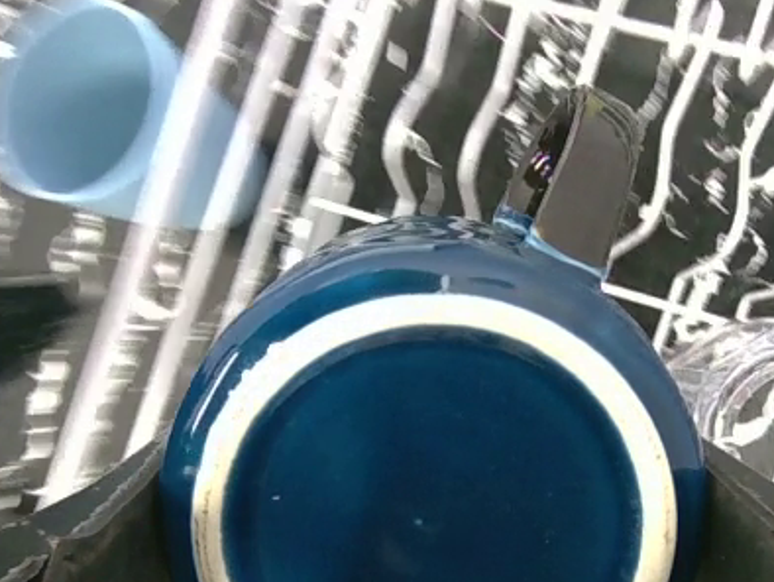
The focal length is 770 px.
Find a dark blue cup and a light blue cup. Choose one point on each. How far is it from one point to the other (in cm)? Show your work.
Dark blue cup: pixel (435, 463), depth: about 10.7 cm
Light blue cup: pixel (77, 103), depth: about 32.6 cm
Difference in the image plane: about 19.8 cm
Depth difference = 32.6 - 10.7 = 21.9 cm
Distance = sqrt(difference in the image plane^2 + depth difference^2) = sqrt(19.8^2 + 21.9^2) = 29.5 cm
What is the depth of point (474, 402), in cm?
10.5
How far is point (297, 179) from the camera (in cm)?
38.1
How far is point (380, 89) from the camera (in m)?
0.375
